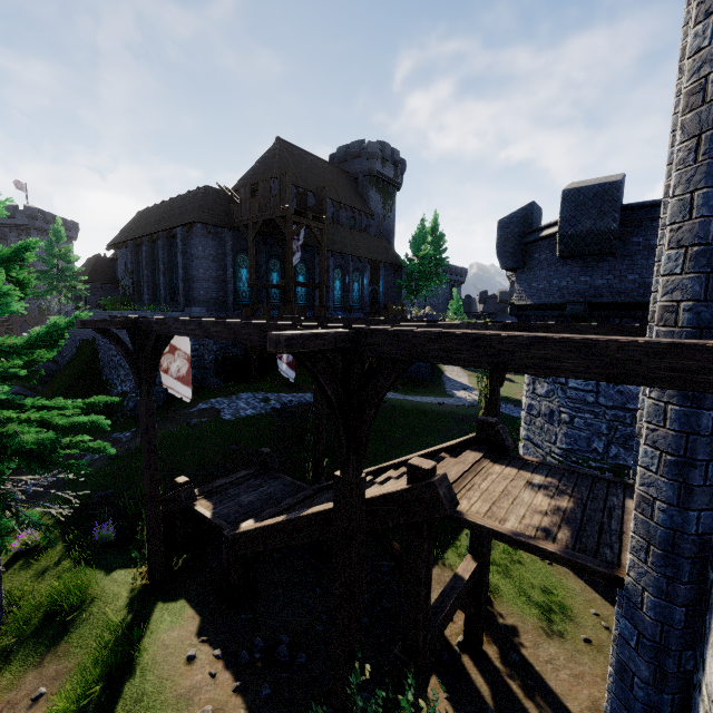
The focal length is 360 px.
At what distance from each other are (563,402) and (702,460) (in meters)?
9.00

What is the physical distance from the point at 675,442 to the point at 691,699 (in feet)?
8.43

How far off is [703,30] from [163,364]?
10341 mm

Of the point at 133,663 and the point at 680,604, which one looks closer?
the point at 680,604

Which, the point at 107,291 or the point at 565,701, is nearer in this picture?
the point at 565,701

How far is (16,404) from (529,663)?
42.5 feet

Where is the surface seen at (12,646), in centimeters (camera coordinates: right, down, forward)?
(-731, 617, 758)

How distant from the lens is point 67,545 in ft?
34.4

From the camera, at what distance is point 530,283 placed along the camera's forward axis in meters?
12.5

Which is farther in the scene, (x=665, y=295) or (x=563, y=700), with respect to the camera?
(x=563, y=700)

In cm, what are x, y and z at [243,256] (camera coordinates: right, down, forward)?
(-867, -764, 2733)

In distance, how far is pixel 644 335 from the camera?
7.04 meters

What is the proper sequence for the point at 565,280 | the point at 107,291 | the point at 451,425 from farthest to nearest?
the point at 107,291, the point at 451,425, the point at 565,280

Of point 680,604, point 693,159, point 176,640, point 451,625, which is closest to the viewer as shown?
point 693,159

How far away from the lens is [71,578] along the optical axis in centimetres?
859

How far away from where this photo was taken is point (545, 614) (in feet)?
31.7

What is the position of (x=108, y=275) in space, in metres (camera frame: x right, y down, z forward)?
(-28.44, -9.27, 40.91)

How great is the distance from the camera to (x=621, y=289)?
970 cm

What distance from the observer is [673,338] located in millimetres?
3395

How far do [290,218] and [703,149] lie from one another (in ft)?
68.0

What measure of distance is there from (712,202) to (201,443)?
16.6m

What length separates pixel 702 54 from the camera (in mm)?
3143

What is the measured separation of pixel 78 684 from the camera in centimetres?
601
